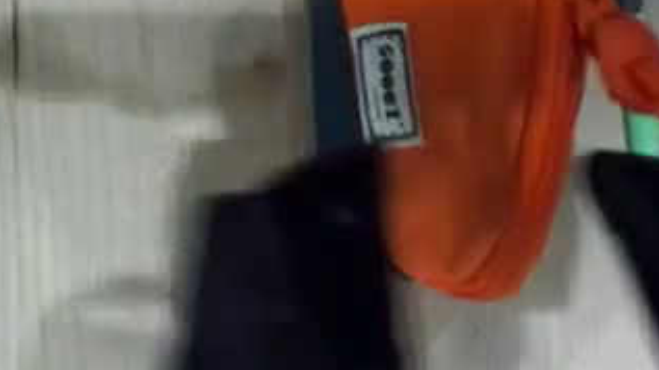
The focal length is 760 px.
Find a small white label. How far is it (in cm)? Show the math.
Location: (383, 61)
Endpoints: (377, 26), (393, 143)
Size in pixels = √((393 − 377)² + (143 − 26)²) = 118 px
Physical size ≈ 3.4 cm
Distance from the camera = focal length × physical size ÷ size in pixels = 760 × 3.4 ÷ 118 = 21.9 cm
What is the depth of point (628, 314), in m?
0.278
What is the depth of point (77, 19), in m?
0.256
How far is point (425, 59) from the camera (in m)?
0.205
